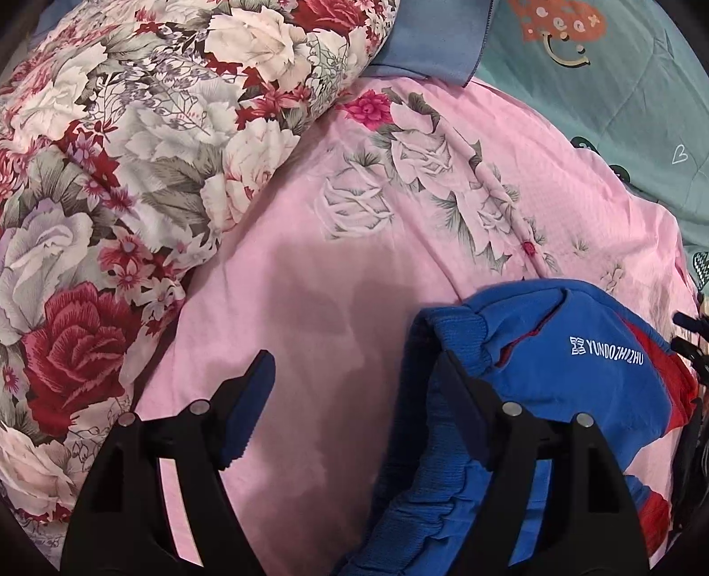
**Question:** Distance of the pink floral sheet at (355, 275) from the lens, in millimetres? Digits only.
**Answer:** 172

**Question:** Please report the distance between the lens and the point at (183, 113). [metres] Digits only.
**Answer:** 0.092

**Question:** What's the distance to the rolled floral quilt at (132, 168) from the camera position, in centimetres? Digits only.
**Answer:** 7.9

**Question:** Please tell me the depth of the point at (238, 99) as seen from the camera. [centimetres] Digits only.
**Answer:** 11.3

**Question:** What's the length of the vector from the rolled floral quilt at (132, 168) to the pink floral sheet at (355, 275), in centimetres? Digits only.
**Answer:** 13.9

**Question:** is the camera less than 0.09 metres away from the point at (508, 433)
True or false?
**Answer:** true

